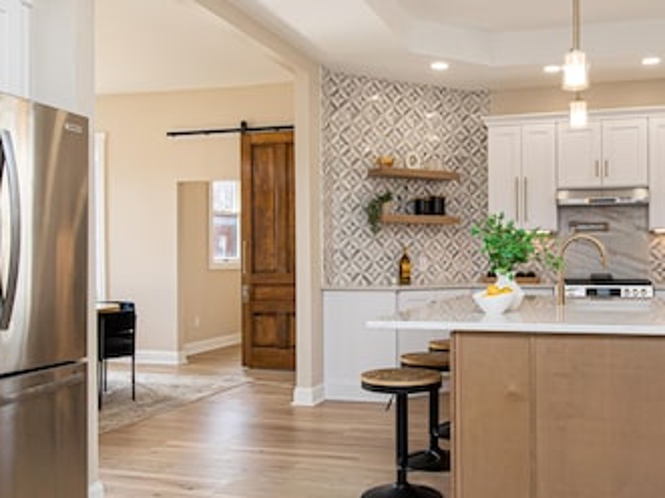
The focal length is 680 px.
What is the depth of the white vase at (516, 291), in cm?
321.7
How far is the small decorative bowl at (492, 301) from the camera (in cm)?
307.0
